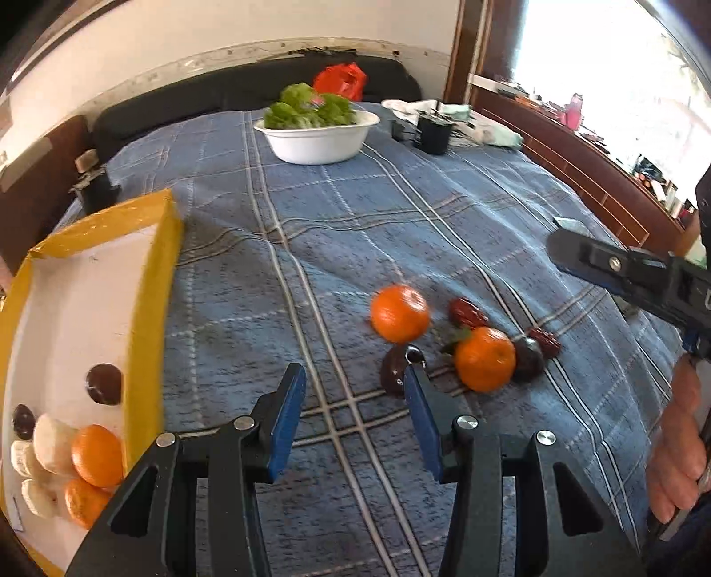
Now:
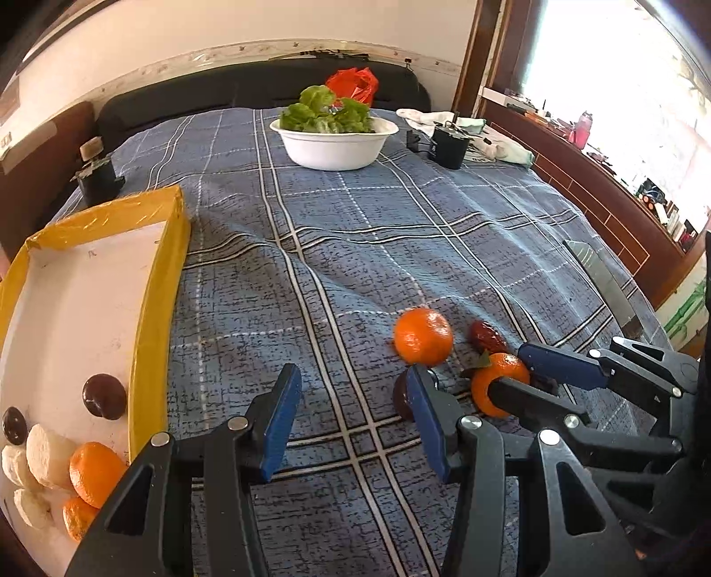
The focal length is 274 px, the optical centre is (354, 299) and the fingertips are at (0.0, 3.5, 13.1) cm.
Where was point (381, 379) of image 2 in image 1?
[360, 356]
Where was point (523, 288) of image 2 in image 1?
[508, 265]
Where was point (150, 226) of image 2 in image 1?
[145, 228]
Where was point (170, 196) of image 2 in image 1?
[162, 199]
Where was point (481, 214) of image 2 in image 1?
[466, 196]
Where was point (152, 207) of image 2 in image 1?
[146, 211]
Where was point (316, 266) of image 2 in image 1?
[299, 254]
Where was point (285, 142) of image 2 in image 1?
[269, 140]
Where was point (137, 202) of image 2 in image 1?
[132, 207]
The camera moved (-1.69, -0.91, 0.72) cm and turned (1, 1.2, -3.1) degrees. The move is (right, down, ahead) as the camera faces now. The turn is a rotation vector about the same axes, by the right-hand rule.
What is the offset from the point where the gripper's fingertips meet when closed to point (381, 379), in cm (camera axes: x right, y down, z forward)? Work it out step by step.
Same point in image 1: (360, 356)
Lens distortion: small
With the camera's turn undone = (360, 356) rotated by (-1, -1.2, 3.1) degrees = (351, 361)
Disparity in x = 351 - 381 = -30 px
Pixels from centre = 351 - 354 = -3 px
Depth = (focal length * move right - pixels from centre * move ahead) / disparity = (274 * (-1.69) - (-3) * 0.72) / (-30) = (-463.06 - (-2.16)) / (-30) = -460.9 / (-30) = 15.4 cm
Right of the camera: about 1.6 cm
Down from the camera: about 4.7 cm
From the fingertips = (right, down, depth) - fingertips = (1.6, 4.7, 15.4) - (0.0, 3.5, 13.1) = (1.6, 1.2, 2.3) cm
Between the fingers? no
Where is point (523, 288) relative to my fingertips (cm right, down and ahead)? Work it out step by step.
Same point in image 1: (508, 265)
Lens distortion: too large to triangulate
Depth by eye: about 21.3 cm
Right of the camera: about 15.3 cm
Down from the camera: about -1.0 cm
From the fingertips = (right, down, depth) - fingertips = (15.3, -1.0, 21.3) - (0.0, 3.5, 13.1) = (15.3, -4.5, 8.2) cm
Between the fingers? no
